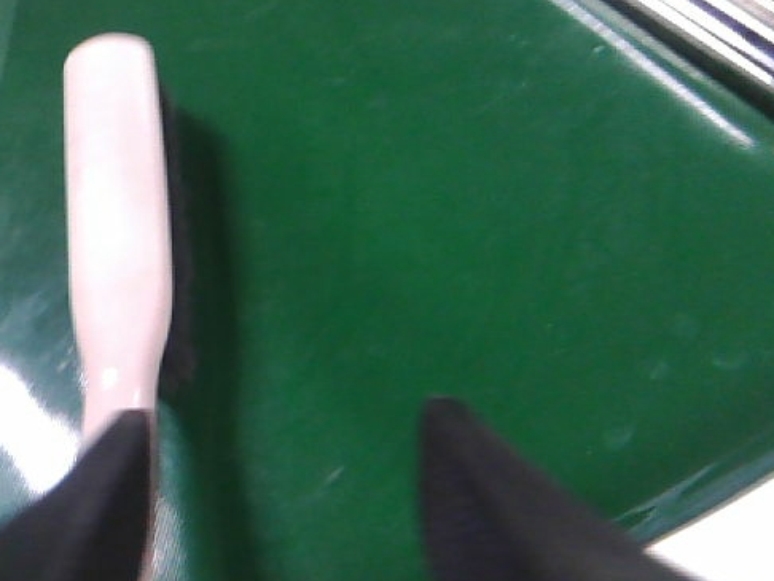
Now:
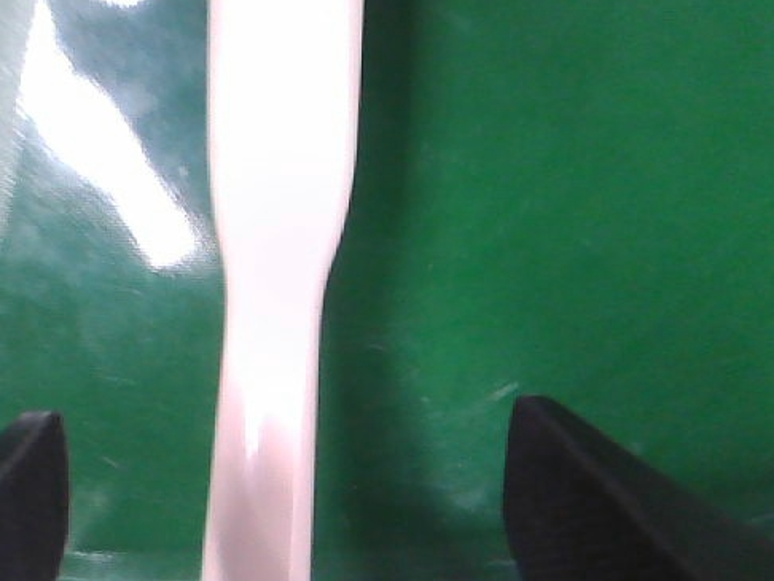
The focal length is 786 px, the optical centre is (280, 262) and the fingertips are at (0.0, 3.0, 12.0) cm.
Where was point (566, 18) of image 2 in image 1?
[326, 208]
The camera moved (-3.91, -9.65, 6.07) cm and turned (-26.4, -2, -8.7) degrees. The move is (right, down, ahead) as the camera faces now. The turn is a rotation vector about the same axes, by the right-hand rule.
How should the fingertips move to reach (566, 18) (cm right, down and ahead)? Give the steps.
Match in image 1: (326, 208)
Lens distortion: small
Corrected for the turn = (326, 208) rotated by (26.4, 2, 8.7) degrees = (403, -185)
Parallax in y = -185 - 18 = -203 px
Pixels from centre = -185 - 262 = -447 px
Depth = (focal length * move down - pixels from centre * move ahead) / parallax = (786 * (-9.65) - (-447) * 6.07) / (-203) = (-7584.9 - (-2713.29)) / (-203) = -4871.61 / (-203) = 24.0 cm
Right of the camera = (x - centre x) * depth / focal length = (566 - 280) * 24.0 / 786 = 8.7 cm
Down from the camera = (y - centre y) * depth / focal length = (18 - 262) * 24.0 / 786 = -7.5 cm
Offset = (right, down, depth) - fingertips = (8.7, -7.5, 24.0) - (0.0, 3.0, 12.0) = (8.7, -10.5, 12.0) cm
Between the fingers? no
